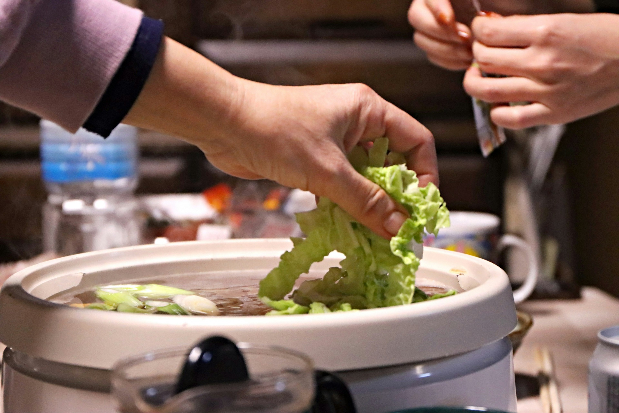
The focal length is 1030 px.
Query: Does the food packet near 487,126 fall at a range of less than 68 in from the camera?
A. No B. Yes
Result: B
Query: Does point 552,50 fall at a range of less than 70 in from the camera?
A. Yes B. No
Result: A
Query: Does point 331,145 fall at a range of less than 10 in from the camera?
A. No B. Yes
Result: A
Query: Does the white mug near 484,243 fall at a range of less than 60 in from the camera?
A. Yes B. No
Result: A
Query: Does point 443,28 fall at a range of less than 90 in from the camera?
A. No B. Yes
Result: B
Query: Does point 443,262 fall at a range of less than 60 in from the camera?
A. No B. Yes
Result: B
